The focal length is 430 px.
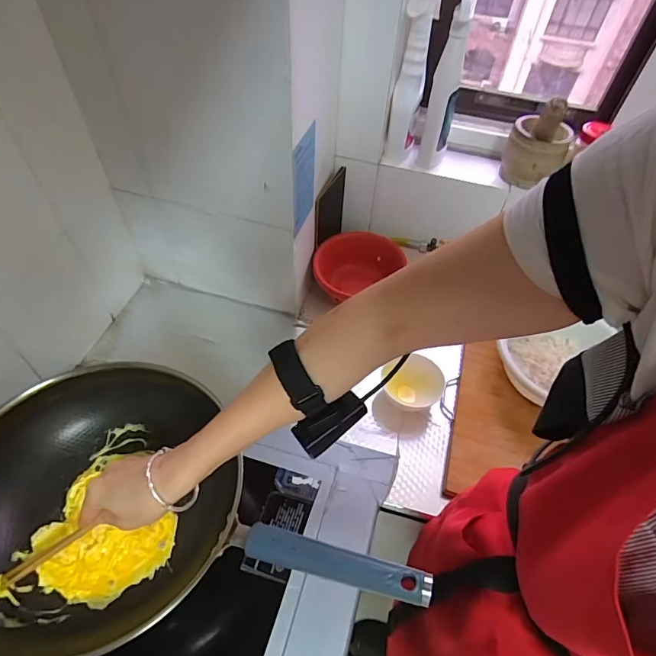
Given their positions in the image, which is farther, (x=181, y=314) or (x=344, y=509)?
(x=181, y=314)

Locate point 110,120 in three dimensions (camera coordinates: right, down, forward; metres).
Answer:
(-0.315, -0.299, 0.647)

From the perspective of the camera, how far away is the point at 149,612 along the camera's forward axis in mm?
404

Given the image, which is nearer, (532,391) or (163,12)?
(163,12)

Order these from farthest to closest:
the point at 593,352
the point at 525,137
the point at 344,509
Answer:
1. the point at 525,137
2. the point at 344,509
3. the point at 593,352

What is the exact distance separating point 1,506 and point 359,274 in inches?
27.39

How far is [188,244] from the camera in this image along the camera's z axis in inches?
31.37

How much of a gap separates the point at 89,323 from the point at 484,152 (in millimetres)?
835

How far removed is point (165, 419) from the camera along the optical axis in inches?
23.35

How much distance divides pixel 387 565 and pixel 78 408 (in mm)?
442

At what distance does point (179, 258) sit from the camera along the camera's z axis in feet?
2.727

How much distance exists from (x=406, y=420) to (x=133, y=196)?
600 millimetres

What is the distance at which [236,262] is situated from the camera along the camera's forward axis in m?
0.803

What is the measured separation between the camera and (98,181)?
73.2 cm

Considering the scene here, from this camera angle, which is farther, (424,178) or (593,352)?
(424,178)

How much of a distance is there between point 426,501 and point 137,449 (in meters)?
0.427

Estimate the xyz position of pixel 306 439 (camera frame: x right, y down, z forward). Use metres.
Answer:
(-0.019, 0.102, 0.382)

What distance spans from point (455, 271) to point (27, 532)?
0.567 meters

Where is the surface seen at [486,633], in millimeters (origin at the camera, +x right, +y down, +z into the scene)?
(134, 258, 342)

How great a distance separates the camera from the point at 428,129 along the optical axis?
2.680 ft

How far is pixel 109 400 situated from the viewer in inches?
22.89

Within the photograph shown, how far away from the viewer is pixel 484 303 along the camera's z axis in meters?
0.283

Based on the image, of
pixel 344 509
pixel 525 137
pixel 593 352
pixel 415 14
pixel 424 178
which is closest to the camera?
pixel 593 352
